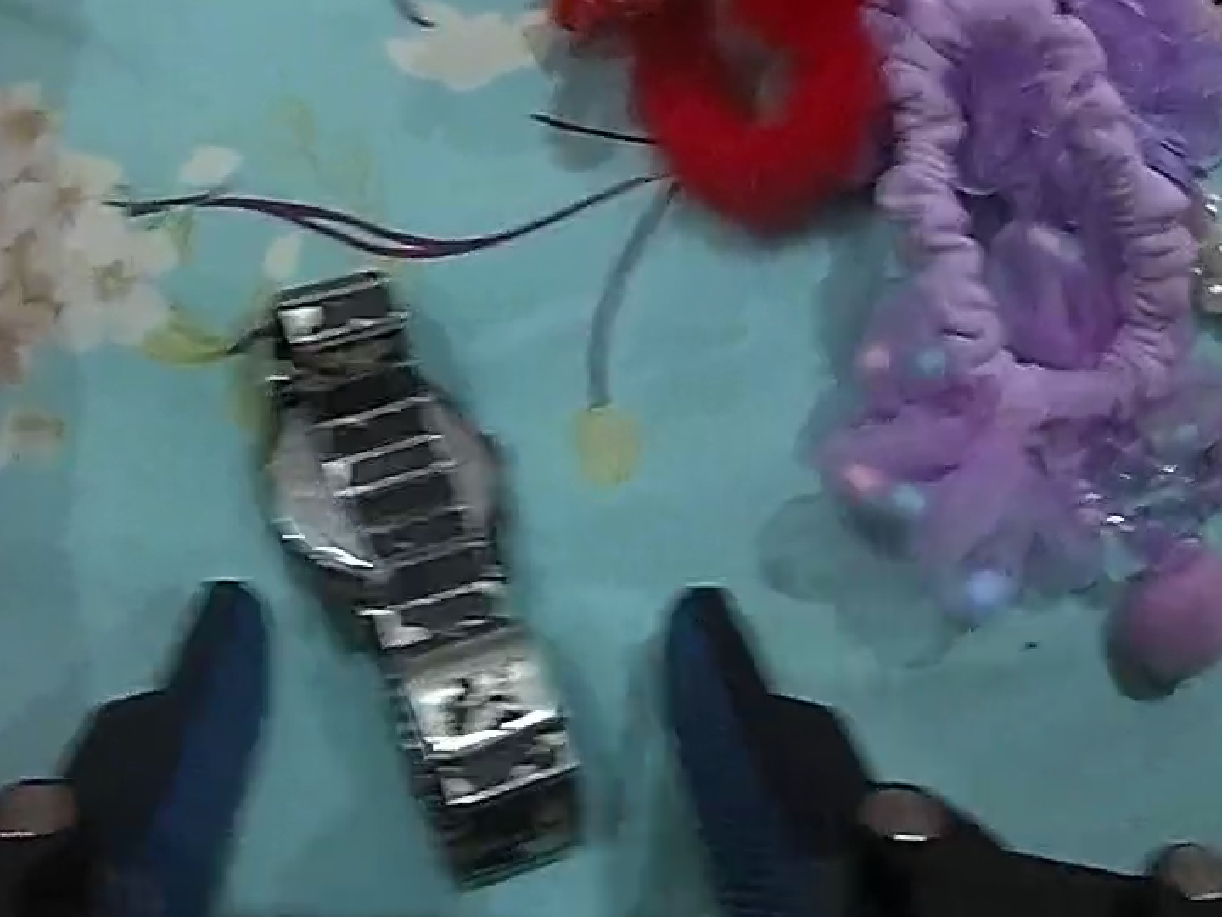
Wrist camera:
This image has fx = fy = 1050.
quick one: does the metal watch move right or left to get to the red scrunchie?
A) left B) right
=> B
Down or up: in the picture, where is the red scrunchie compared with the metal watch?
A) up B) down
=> A
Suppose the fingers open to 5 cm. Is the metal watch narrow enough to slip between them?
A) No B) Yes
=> B
